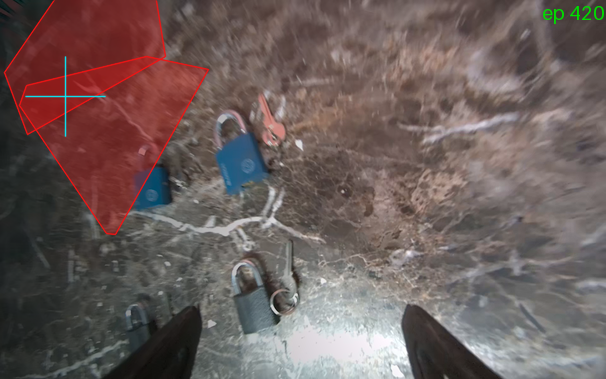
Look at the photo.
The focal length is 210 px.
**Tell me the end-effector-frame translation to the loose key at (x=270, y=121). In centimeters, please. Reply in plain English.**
For the jaws to reach the loose key at (x=270, y=121), they need to travel 2.2 cm left, 6.1 cm up and 11.7 cm forward.

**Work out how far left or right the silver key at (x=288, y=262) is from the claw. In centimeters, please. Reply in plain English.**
The side-to-side move that centers the gripper on the silver key at (x=288, y=262) is 0.8 cm left.

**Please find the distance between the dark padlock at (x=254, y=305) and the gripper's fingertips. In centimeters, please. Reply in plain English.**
Straight-line range from the fingertips to the dark padlock at (x=254, y=305): 7.7 cm.

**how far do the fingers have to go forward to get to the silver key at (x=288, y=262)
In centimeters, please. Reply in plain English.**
Only counting the approach direction, the silver key at (x=288, y=262) is forward of the fingertip plane by 6.2 cm.

